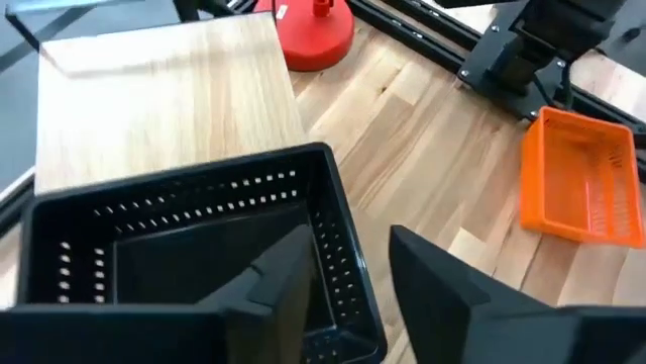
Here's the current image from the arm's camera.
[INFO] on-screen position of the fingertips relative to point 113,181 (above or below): Below
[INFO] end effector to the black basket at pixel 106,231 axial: 76 mm
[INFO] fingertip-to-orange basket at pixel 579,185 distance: 447 mm
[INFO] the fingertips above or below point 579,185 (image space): Below
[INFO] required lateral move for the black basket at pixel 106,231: Left
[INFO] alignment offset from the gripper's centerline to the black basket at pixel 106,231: Left 142 mm and down 37 mm
